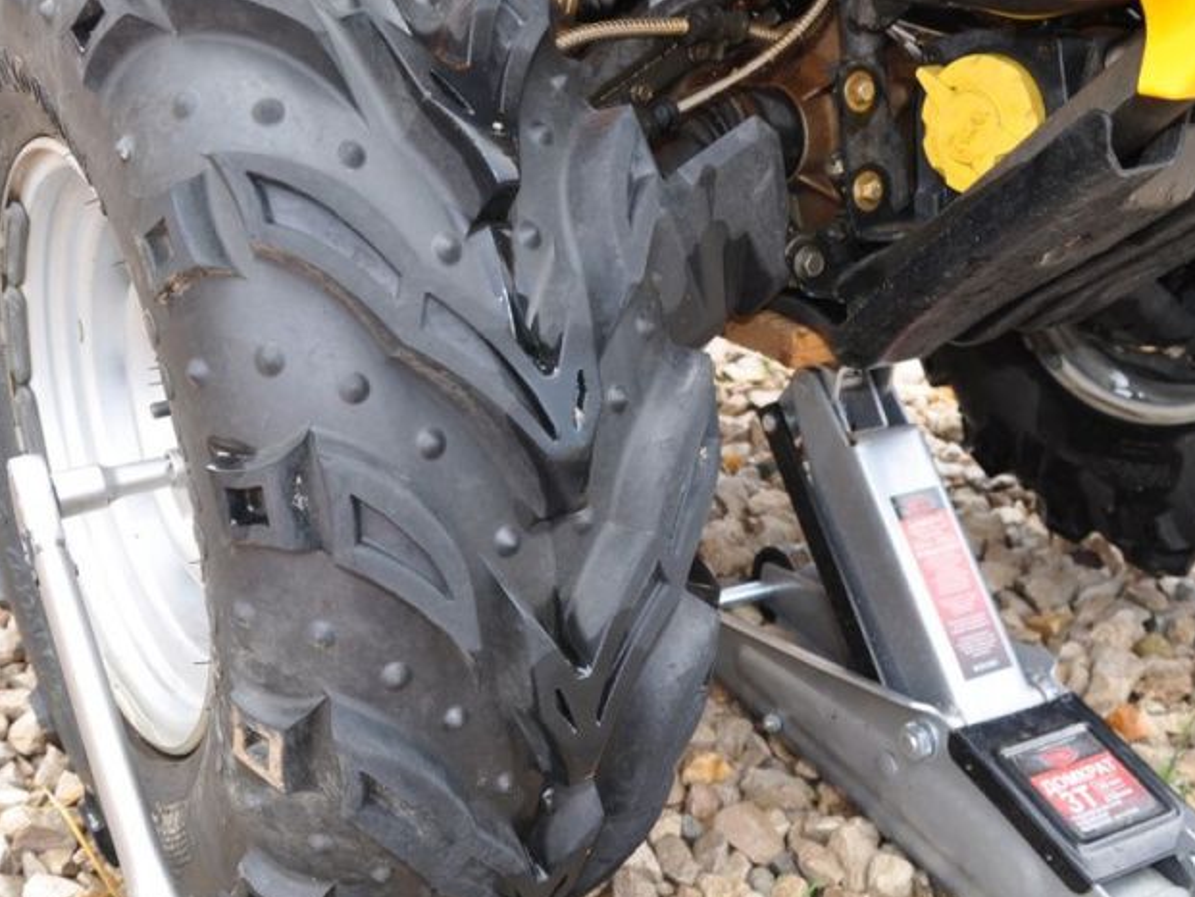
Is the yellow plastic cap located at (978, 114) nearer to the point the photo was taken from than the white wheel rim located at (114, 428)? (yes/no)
yes

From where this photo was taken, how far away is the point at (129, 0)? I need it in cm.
~86.1 centimetres

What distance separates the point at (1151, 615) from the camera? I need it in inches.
~57.3 inches

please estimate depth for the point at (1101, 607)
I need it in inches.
~57.6 inches

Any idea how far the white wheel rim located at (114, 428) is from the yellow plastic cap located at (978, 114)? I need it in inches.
~19.8 inches

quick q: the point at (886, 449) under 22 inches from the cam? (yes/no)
no

